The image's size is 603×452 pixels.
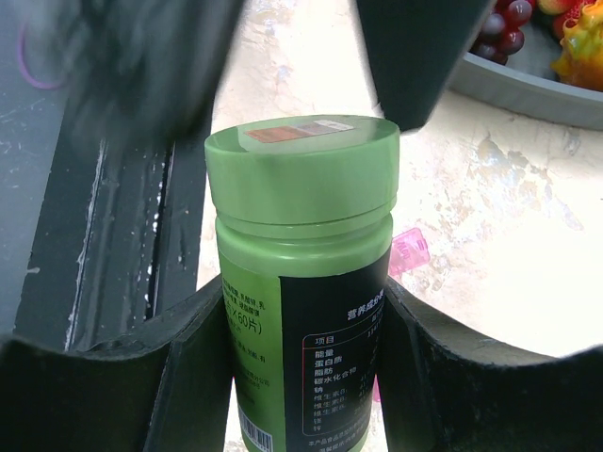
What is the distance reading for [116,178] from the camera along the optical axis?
0.348 meters

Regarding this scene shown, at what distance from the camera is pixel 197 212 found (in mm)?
344

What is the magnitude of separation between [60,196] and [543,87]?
0.429 meters

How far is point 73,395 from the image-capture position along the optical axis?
0.149 feet

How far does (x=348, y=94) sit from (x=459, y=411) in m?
0.350

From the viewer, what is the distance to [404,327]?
0.313 feet

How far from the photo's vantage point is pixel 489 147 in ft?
1.136

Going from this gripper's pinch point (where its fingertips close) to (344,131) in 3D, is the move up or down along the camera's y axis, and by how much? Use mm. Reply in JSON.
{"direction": "up", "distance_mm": 42}

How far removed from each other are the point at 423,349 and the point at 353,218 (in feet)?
0.108

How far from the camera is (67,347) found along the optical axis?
30.4 centimetres

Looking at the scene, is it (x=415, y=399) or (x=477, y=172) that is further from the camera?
(x=477, y=172)

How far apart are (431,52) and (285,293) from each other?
0.246 ft

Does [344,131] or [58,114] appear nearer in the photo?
[344,131]

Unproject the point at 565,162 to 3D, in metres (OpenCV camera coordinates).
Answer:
(0.237, -0.064, 0.338)

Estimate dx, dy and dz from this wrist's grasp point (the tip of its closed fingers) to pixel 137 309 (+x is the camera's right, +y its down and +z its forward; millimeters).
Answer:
(-145, 48, 165)

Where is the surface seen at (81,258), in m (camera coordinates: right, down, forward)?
(-0.202, 0.024, 0.326)

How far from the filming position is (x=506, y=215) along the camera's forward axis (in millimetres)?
327

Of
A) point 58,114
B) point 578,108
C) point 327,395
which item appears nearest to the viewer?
point 327,395

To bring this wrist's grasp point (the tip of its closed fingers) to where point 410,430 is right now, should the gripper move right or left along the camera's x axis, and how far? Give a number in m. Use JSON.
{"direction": "right", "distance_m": 0.026}

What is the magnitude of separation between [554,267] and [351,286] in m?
0.297

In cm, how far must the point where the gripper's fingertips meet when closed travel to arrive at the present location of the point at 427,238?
20.4

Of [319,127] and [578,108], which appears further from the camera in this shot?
[578,108]

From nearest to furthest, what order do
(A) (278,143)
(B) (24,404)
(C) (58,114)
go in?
(B) (24,404) < (A) (278,143) < (C) (58,114)

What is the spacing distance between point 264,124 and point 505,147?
0.316 metres

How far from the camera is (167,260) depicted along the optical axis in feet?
1.088

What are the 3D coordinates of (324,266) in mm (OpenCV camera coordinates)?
(4, 8, 85)

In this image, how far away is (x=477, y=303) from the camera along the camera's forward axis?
0.306m
